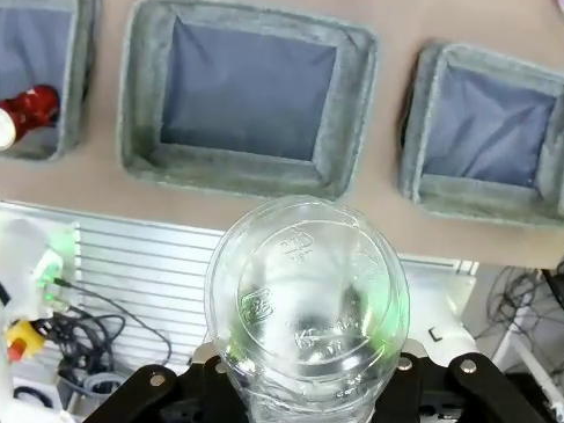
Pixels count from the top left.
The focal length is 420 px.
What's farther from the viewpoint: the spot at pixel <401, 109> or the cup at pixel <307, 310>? spot at pixel <401, 109>
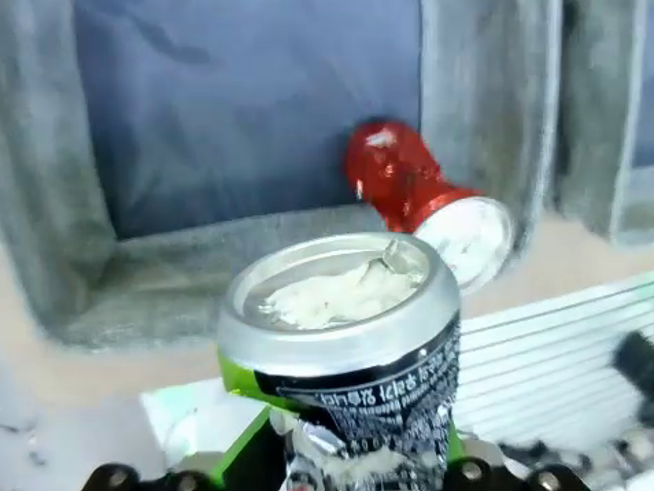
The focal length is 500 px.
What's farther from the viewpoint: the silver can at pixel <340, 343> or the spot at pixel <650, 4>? spot at pixel <650, 4>
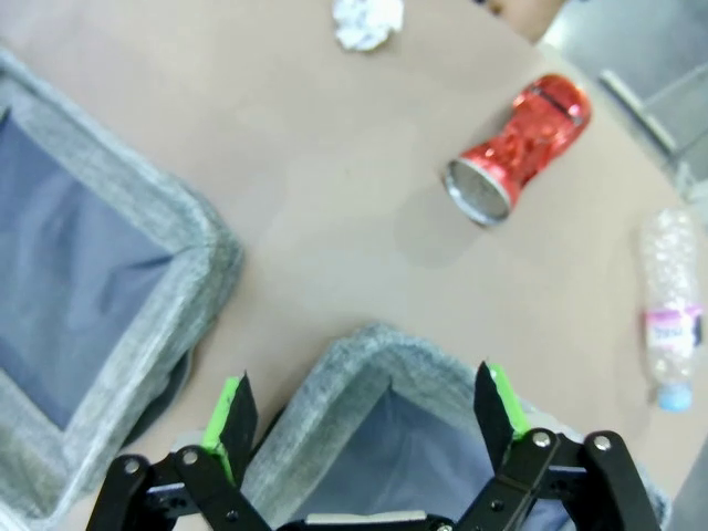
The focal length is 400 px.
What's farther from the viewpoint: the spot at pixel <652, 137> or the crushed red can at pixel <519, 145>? spot at pixel <652, 137>
